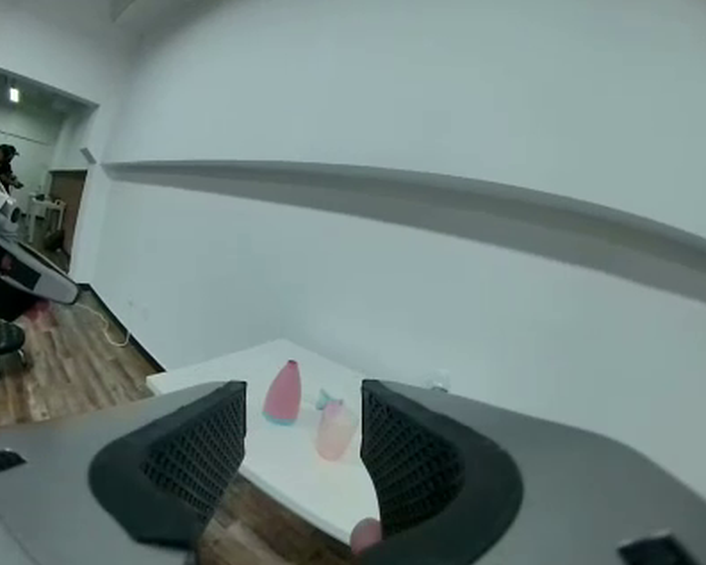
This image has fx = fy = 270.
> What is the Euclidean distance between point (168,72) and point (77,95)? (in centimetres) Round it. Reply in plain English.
The distance of point (168,72) from point (77,95) is about 150 centimeters.
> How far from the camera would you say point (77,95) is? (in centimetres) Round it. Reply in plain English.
The camera is separated from point (77,95) by 159 centimeters.
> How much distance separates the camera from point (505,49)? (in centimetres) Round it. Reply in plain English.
Point (505,49) has a depth from the camera of 69 centimeters.
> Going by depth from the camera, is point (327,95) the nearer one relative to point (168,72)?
Yes.
